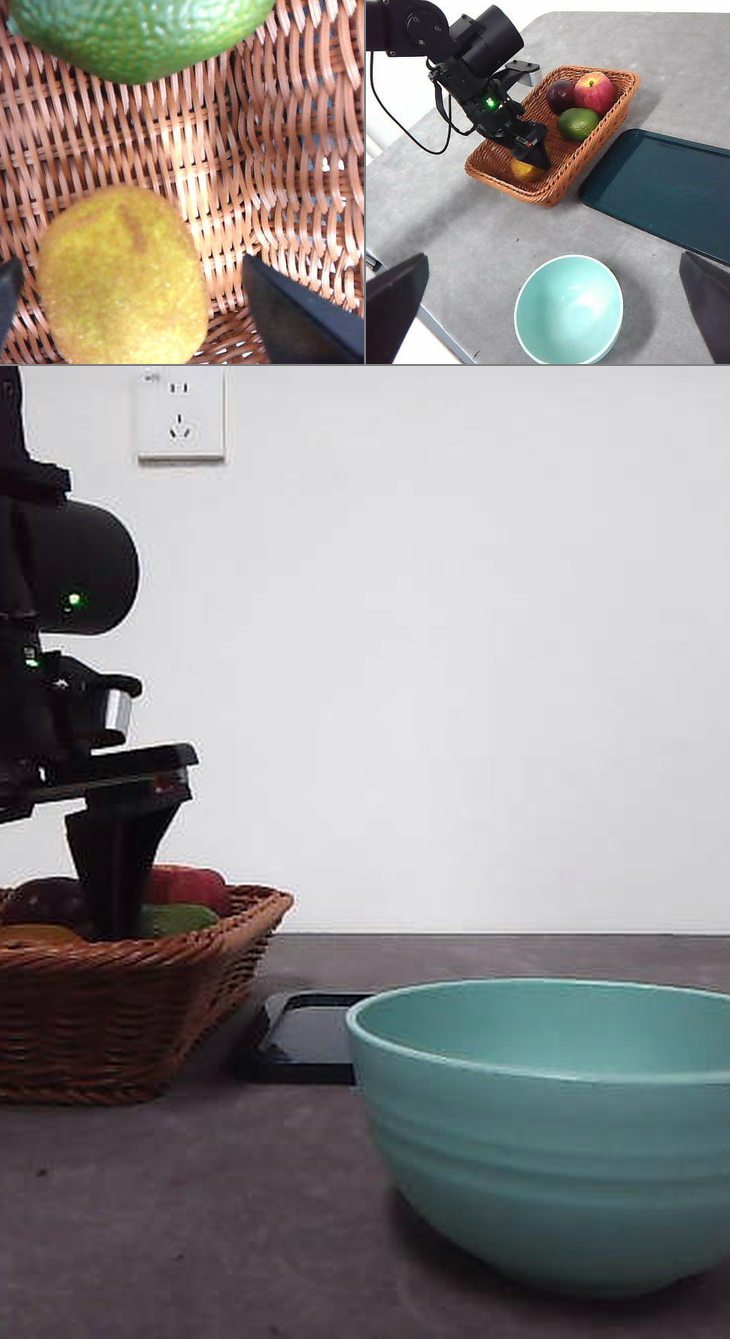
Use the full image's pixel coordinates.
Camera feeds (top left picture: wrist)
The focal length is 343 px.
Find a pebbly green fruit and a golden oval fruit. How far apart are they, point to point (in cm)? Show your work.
Pebbly green fruit: at (139, 34), depth: about 9.1 cm
Golden oval fruit: at (121, 278), depth: about 10.3 cm
Gap in the image plane: about 6.8 cm
Depth gap = 10.3 - 9.1 = 1.2 cm
Distance = sqrt(gap in the image plane^2 + depth gap^2) = sqrt(6.8^2 + 1.2^2) = 6.9 cm
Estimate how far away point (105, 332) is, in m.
0.104
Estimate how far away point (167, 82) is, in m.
0.139
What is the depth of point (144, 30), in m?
0.090
